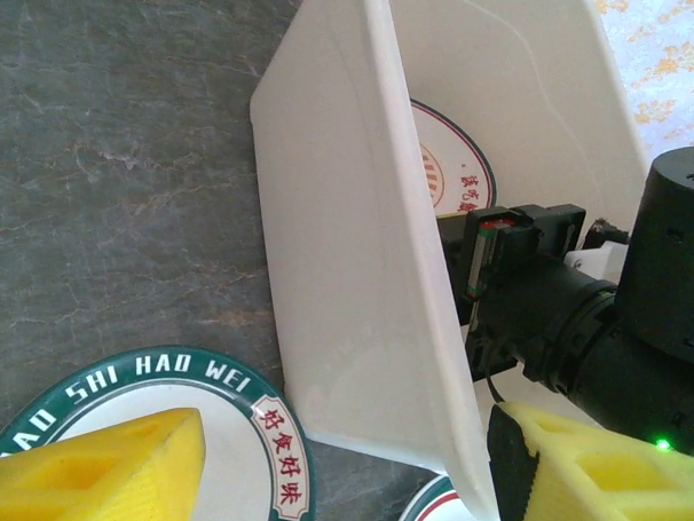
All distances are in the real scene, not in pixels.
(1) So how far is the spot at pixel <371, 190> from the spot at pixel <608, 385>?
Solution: Roughly 5.0 inches in a straight line.
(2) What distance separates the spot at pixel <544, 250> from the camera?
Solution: I'd say 9.2 inches.
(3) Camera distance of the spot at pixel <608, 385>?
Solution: Maybe 7.0 inches.
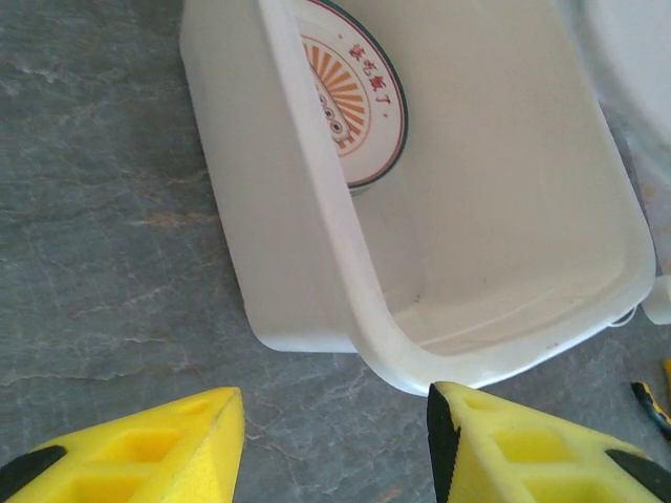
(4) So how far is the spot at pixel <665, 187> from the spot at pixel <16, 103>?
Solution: Roughly 34.7 inches in a straight line.
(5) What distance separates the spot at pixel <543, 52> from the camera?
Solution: I'd say 11.1 inches.
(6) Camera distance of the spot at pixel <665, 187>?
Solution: Maybe 27.3 inches.
